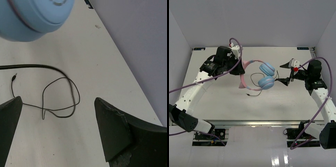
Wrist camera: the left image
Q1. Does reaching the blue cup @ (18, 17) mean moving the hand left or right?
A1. left

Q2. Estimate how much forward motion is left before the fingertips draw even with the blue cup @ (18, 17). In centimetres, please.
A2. 0.8

